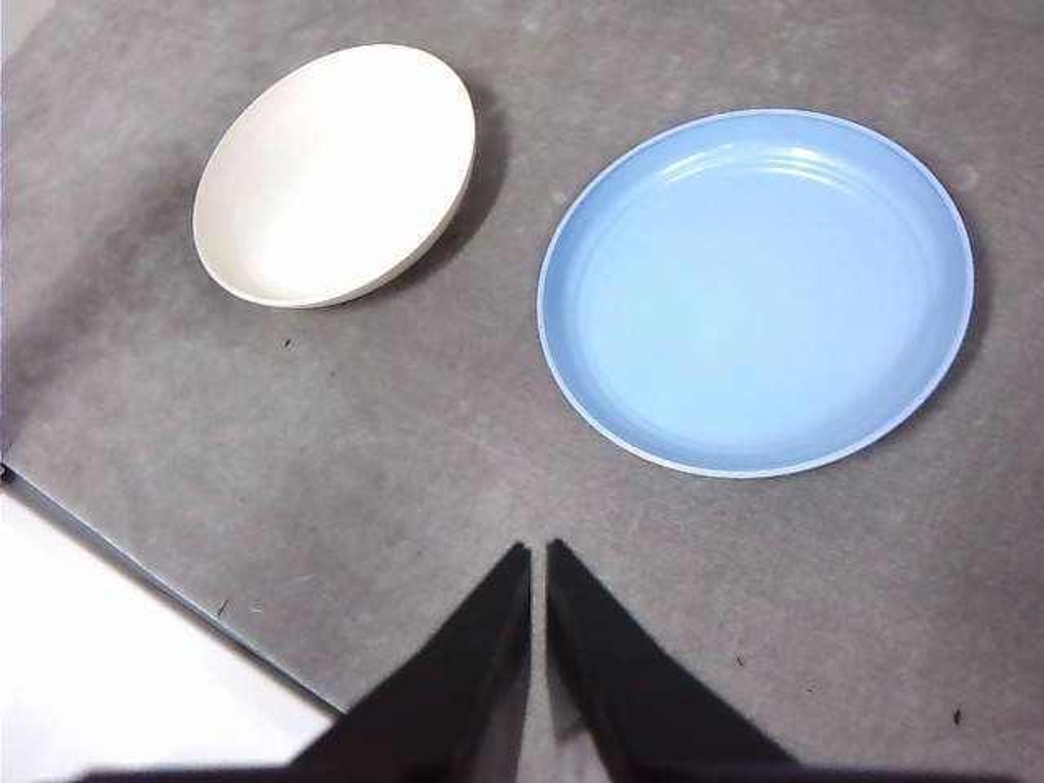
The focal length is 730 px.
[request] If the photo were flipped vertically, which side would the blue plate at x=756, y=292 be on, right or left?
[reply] Right.
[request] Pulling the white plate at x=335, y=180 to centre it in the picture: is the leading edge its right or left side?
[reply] Right.
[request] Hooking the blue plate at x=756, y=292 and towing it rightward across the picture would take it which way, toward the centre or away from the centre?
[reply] Away from the centre.
